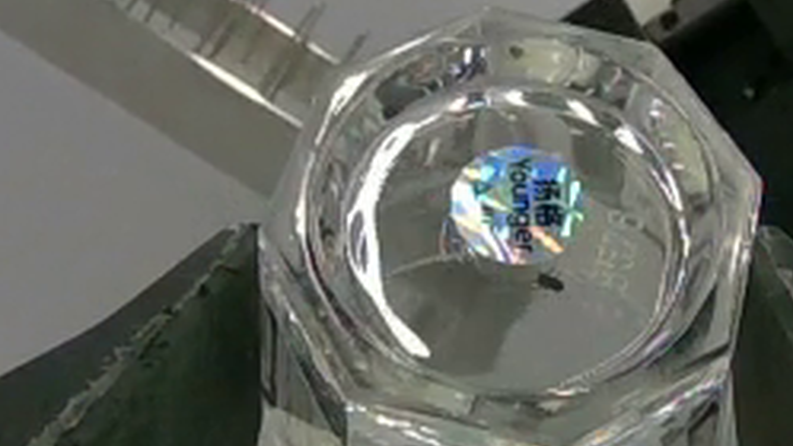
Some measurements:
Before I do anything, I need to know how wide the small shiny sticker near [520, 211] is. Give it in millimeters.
13
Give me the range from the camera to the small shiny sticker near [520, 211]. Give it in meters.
0.119
